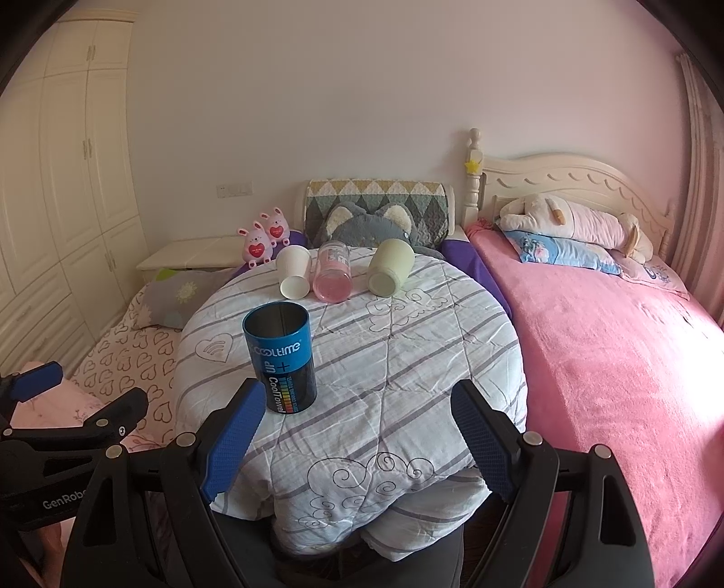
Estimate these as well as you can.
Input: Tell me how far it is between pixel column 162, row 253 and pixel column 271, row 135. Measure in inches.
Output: approx. 41.5 inches
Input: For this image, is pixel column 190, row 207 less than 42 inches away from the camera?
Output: nope
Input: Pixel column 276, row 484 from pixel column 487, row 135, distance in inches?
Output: approx. 61.4 inches
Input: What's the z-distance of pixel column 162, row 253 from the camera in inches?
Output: approx. 60.0 inches
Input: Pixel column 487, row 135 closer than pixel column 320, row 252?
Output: nope
